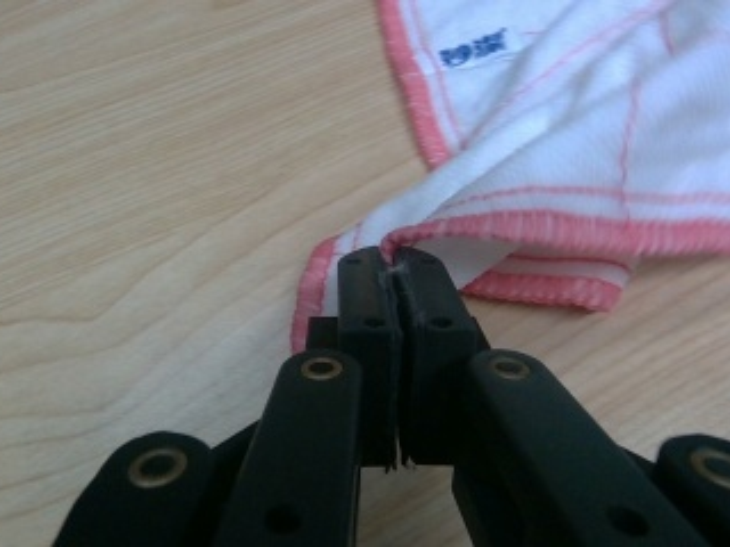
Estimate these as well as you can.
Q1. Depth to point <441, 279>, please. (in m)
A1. About 0.091 metres from the camera.

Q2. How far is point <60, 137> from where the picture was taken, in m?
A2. I'd say 0.159 metres.

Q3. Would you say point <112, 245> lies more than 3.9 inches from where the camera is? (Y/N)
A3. Y

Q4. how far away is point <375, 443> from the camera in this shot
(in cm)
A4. Estimated at 7.9 centimetres.

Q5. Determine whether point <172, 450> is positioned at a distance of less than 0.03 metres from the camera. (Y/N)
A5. N

